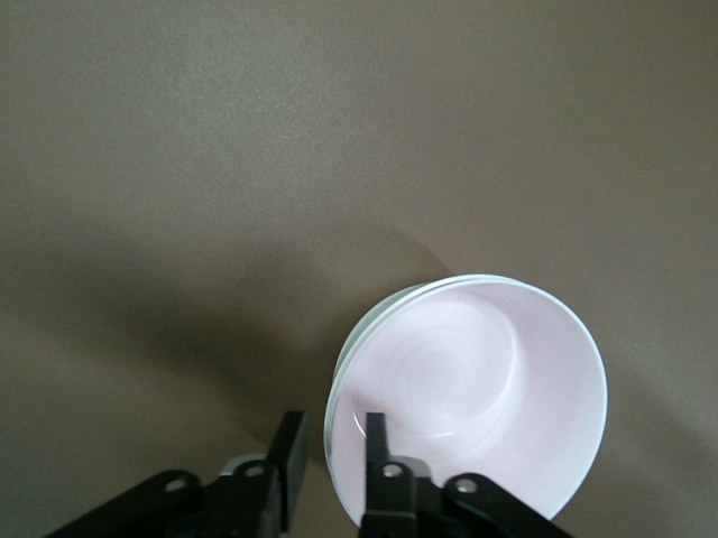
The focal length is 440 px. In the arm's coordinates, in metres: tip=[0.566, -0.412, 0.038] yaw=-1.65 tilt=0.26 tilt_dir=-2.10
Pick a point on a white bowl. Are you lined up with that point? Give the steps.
White bowl: at (343, 370)
Going straight down, the gripper lands at: (335, 438)
Gap right in the image ≈ 0.004 m
Gap up in the image ≈ 0.027 m
Image right, in the arm's axes = (cos(yaw), sin(yaw)) = (cos(-1.65), sin(-1.65)) = (-0.079, -0.997)
Image up, in the arm's axes = (-sin(yaw), cos(yaw)) = (0.997, -0.079)
Move = gap right · image right + gap up · image up = 0.004 · (-0.079, -0.997) + 0.027 · (0.997, -0.079) = (0.027, -0.006) m
New position = tip + move = (0.566, -0.412) + (0.027, -0.006) = (0.593, -0.418) m
Length of the move = √(0.027² + (-0.006)²) = 0.028 m
Lined up (within 0.02 m)? 0.028 ≥ 0.02, so no
